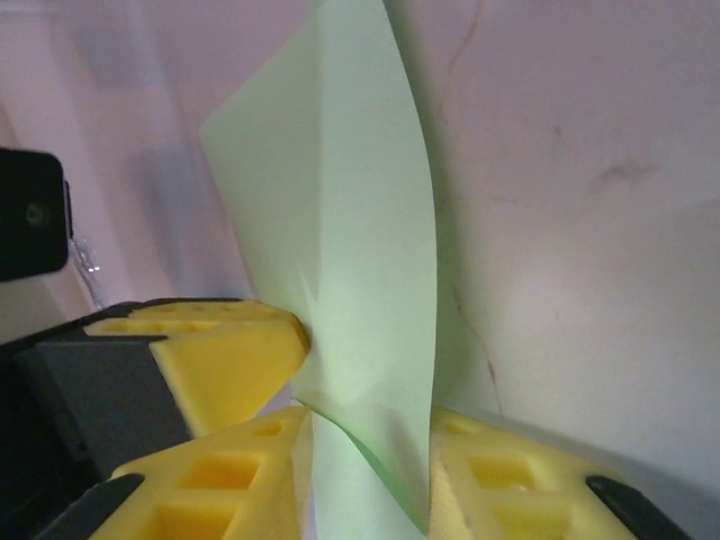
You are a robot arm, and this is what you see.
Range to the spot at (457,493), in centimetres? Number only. 6.0
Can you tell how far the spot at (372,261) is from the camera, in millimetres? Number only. 103
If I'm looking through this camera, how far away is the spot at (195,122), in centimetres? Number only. 15.5
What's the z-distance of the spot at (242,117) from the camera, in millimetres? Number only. 129
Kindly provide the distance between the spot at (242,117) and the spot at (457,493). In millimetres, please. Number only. 113
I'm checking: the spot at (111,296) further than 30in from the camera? nope
